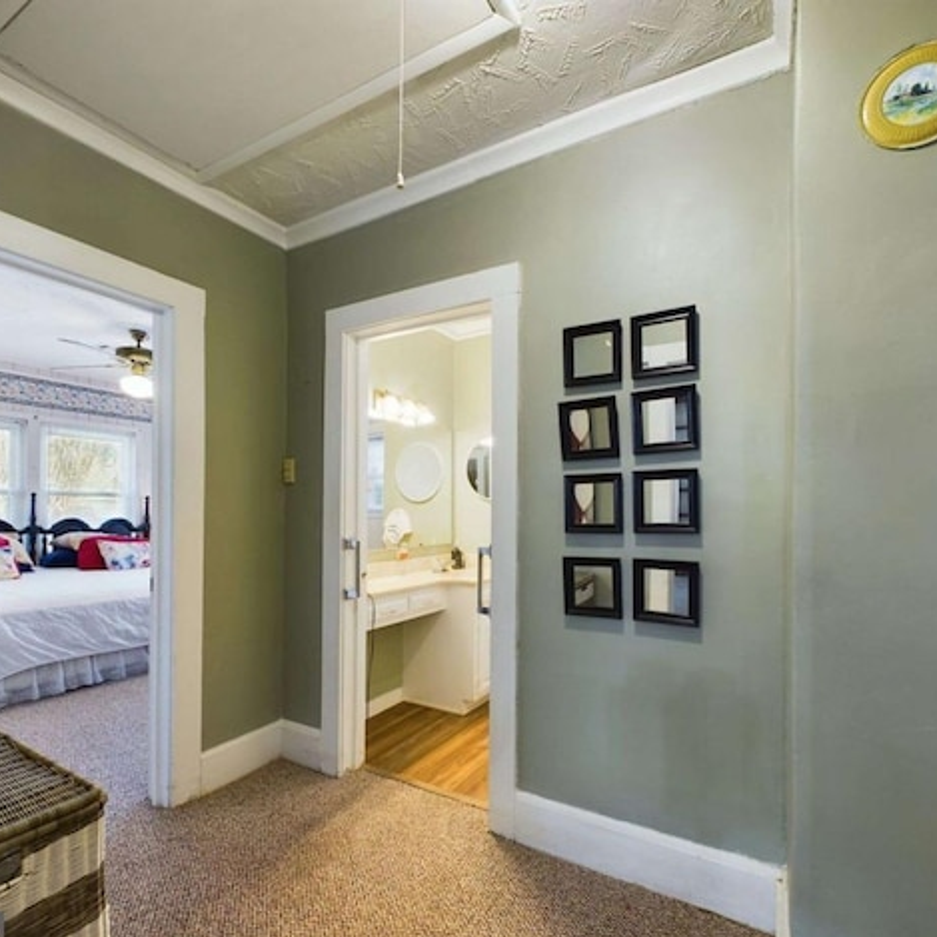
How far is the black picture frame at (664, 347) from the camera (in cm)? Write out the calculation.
Edge pixels: (664, 310), (664, 376)
Physical size ≈ 20.1 cm
Size in the image = 376 - 310 = 66 px
Focal length ≈ 600 px
Distance = focal length * physical size / size in the image = 600 * 20.1 / 66 = 182.7 cm
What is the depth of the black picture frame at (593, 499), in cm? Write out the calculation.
Edge pixels: (593, 473), (593, 533)
Physical size ≈ 19.2 cm
Size in the image = 533 - 473 = 60 px
Distance = focal length * physical size / size in the image = 600 * 19.2 / 60 = 192.0 cm
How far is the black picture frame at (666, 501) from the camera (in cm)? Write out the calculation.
Edge pixels: (633, 501), (700, 501)
Physical size ≈ 19.9 cm
Size in the image = 700 - 633 = 67 px
Distance = focal length * physical size / size in the image = 600 * 19.9 / 67 = 178.2 cm
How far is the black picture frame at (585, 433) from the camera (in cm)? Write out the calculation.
Edge pixels: (588, 398), (588, 461)
Physical size ≈ 20.2 cm
Size in the image = 461 - 398 = 63 px
Distance = focal length * physical size / size in the image = 600 * 20.2 / 63 = 192.4 cm
